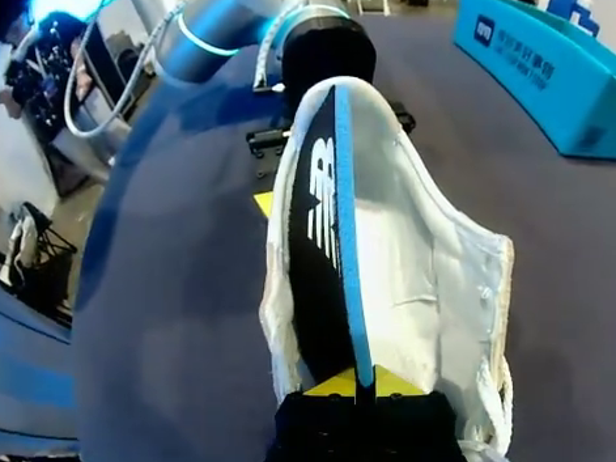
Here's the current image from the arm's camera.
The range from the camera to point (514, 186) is 0.216 m.
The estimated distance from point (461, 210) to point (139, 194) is 0.367 m.
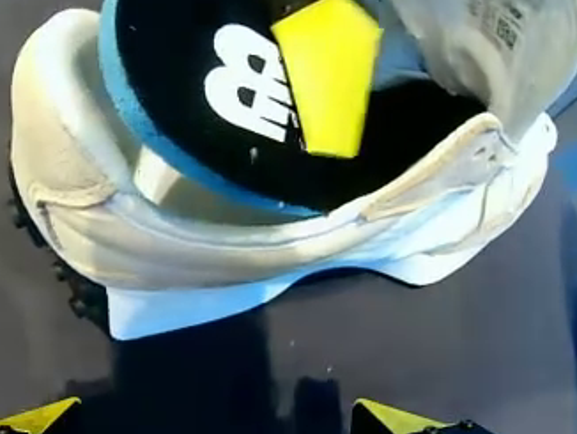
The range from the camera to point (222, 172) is 0.071 m.
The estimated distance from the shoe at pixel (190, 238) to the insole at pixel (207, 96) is 0.033 m.
